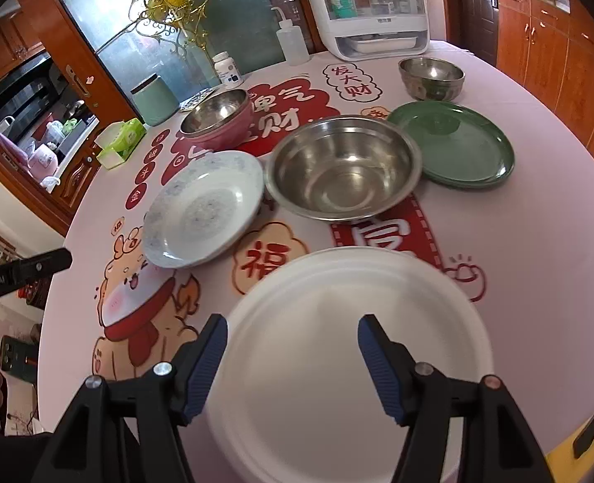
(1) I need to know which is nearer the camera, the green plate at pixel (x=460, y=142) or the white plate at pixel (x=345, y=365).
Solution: white plate
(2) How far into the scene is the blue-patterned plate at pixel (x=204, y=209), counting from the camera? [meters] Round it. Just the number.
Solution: 0.31
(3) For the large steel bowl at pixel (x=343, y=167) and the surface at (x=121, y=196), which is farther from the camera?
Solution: surface at (x=121, y=196)
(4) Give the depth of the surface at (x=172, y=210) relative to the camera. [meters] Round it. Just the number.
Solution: 0.32
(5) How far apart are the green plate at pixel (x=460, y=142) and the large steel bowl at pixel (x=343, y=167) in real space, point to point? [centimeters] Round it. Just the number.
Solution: 16
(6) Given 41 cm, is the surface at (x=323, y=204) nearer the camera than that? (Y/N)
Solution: Y.
